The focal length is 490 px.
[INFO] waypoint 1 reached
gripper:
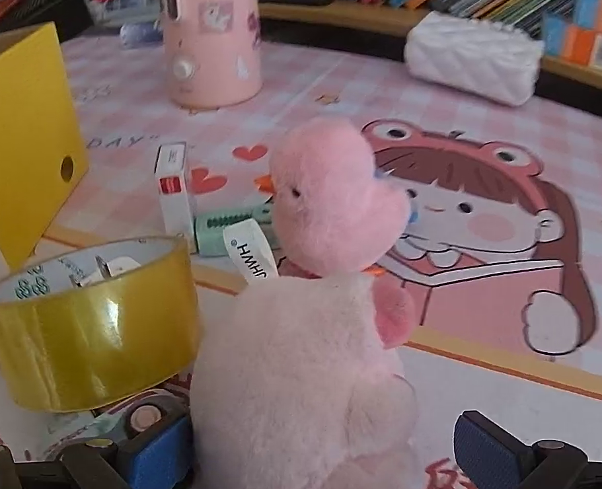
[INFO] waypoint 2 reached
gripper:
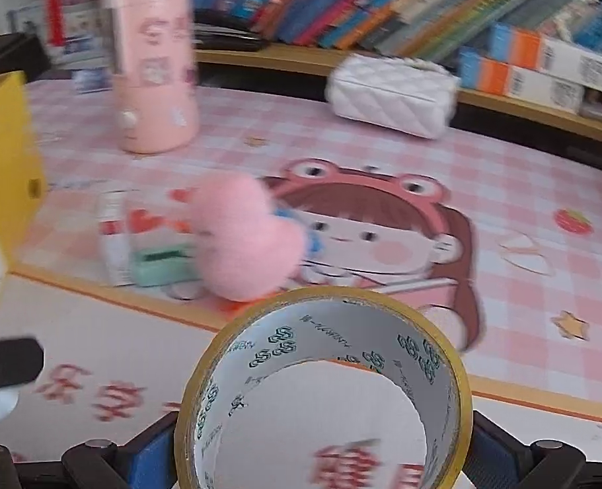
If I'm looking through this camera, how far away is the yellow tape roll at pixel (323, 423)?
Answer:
~229 millimeters
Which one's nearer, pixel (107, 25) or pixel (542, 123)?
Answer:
pixel (107, 25)
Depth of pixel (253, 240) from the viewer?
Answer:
~250 millimeters
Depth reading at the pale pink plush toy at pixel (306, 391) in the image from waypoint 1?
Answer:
~122 millimeters
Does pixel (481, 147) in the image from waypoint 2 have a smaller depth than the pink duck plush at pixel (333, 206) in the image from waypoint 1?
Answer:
nope
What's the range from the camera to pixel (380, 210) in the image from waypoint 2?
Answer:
~378 millimeters
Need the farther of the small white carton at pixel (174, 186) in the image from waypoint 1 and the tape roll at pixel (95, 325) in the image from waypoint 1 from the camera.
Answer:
the small white carton
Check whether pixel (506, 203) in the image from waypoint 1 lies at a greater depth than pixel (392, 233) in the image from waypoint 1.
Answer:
yep
